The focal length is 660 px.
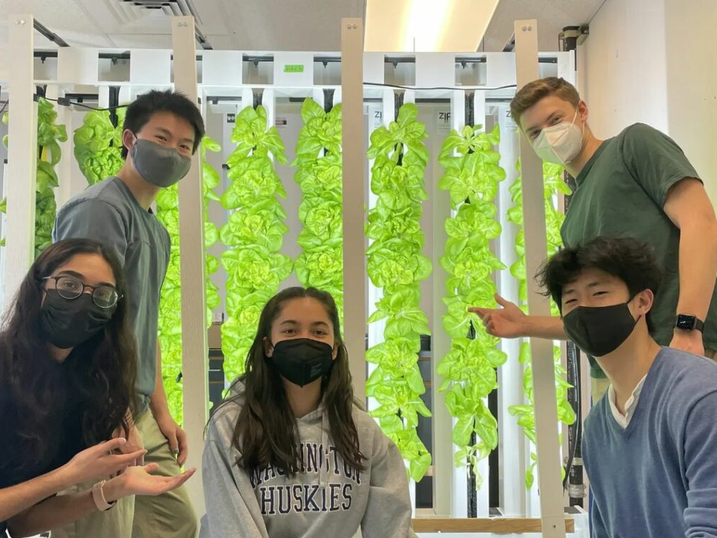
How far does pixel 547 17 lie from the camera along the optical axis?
368 cm

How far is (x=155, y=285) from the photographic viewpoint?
196cm

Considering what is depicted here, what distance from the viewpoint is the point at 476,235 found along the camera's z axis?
242 centimetres

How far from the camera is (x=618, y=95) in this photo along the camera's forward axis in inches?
130

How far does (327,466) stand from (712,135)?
1654mm

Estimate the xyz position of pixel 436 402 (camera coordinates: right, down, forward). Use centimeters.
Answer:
(32, 55, 272)

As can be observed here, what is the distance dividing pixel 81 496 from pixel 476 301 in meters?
1.44

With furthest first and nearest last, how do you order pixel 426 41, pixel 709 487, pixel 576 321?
1. pixel 426 41
2. pixel 576 321
3. pixel 709 487

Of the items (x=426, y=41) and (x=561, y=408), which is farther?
(x=426, y=41)

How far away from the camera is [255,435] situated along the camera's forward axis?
1669 mm

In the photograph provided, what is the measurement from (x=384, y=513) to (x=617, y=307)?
0.78 meters

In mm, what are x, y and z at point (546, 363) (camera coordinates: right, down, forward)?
(631, 318, 2235)

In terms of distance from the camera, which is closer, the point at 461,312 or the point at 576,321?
the point at 576,321

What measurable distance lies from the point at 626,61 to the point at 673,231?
1729 millimetres

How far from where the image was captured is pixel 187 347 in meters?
2.18

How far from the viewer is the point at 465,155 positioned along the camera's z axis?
2470 millimetres

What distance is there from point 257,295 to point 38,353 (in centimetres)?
98

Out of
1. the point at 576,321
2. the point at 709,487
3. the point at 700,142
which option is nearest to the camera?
the point at 709,487

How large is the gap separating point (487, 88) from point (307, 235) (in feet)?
2.94

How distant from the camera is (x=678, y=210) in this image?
166 cm

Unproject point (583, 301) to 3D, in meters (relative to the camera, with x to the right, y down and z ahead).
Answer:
(0.50, 0.07, 1.49)

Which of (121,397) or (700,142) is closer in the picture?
(121,397)

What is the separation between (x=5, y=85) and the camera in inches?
106
